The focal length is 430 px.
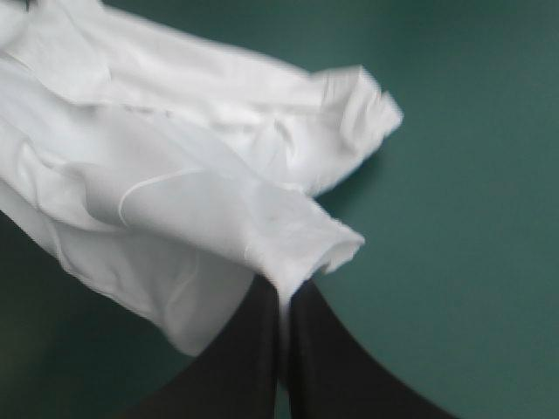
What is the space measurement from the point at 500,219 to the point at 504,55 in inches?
8.89

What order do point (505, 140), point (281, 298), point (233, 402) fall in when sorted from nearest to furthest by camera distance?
point (233, 402) < point (281, 298) < point (505, 140)

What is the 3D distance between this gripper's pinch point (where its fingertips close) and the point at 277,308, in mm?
25

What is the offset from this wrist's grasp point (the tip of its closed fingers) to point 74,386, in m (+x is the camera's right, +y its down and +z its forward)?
(-0.192, 0.152, 0.284)

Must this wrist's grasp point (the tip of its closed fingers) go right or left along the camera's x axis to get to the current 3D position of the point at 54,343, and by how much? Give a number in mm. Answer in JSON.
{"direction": "left", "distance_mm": 218}

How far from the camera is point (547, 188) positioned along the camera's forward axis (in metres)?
0.492

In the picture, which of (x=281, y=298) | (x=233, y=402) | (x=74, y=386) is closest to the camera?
(x=233, y=402)

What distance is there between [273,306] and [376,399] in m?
0.037

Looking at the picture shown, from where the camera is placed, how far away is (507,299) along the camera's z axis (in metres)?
0.436

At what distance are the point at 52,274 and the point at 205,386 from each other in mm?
444

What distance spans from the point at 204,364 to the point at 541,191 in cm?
51.7

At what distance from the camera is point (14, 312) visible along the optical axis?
43.6 cm

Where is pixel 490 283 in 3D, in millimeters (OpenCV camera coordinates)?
(215, 96, 442)

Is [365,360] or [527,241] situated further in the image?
[527,241]

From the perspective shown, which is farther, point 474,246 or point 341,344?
point 474,246

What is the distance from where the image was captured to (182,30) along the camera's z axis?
0.577m

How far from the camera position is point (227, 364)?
74 millimetres

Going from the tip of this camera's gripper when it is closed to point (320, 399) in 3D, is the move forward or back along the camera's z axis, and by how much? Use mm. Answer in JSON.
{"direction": "back", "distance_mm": 59}

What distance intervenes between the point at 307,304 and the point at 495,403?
15.29 inches

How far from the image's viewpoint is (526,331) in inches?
16.53

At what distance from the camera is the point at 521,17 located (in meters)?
0.581

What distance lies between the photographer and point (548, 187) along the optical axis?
49.2cm

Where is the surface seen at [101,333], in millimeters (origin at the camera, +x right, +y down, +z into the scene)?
(-173, 141, 426)

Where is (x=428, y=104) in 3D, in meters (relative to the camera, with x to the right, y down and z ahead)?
(0.183, -0.104, 0.530)

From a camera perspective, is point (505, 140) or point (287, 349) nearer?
point (287, 349)

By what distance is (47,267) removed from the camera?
451mm

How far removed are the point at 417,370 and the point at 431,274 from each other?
0.094 metres
